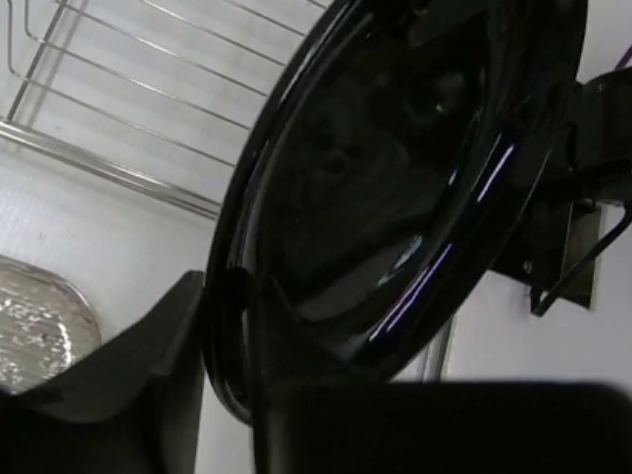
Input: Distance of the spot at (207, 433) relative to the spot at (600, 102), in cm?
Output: 35.6 centimeters
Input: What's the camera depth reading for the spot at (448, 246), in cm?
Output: 20.9 centimeters
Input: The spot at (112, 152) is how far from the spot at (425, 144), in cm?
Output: 28.3 centimeters
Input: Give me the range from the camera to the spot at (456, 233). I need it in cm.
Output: 20.9 centimeters
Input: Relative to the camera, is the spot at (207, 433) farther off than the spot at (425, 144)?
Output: yes
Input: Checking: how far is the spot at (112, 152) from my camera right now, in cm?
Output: 41.2 centimeters
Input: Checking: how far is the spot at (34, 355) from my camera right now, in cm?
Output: 36.7 centimeters
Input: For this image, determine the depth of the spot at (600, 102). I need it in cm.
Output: 43.7 centimeters
